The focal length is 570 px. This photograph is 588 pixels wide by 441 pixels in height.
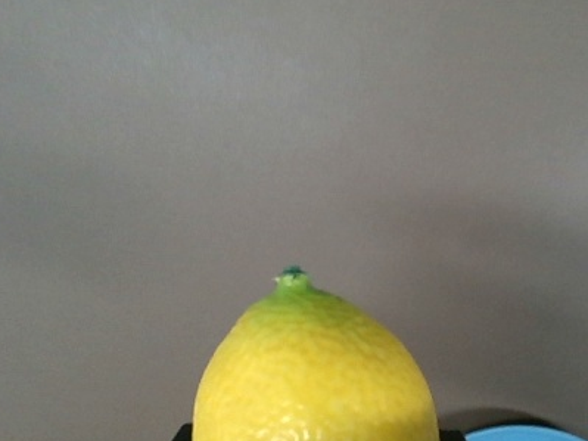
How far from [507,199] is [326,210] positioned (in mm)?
128

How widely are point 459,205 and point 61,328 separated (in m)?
0.311

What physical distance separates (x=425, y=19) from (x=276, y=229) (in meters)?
0.176

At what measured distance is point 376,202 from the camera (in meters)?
0.404

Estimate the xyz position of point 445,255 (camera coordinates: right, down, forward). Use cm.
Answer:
(10.9, 2.5, 40.1)

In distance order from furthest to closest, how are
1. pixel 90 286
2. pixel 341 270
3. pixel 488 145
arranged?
pixel 90 286 → pixel 341 270 → pixel 488 145

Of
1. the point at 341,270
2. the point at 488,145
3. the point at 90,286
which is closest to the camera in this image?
the point at 488,145

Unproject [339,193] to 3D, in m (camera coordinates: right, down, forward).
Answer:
(0.033, -0.018, 0.406)

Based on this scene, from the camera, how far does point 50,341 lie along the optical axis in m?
0.451

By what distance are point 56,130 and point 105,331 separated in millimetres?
150

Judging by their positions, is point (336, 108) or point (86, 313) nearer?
point (336, 108)

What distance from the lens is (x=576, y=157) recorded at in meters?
0.380

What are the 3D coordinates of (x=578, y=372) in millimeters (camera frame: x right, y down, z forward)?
(212, 113, 398)

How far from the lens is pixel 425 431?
13.3 cm

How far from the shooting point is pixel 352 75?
0.395 meters

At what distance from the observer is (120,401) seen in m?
0.451

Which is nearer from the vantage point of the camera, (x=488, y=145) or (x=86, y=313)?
(x=488, y=145)

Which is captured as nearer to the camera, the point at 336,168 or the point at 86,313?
the point at 336,168

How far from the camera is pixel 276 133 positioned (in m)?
0.407

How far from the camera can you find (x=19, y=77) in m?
0.426

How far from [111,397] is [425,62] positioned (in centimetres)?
34.2

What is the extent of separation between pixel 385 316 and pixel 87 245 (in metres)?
0.225

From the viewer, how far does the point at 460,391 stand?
413 millimetres
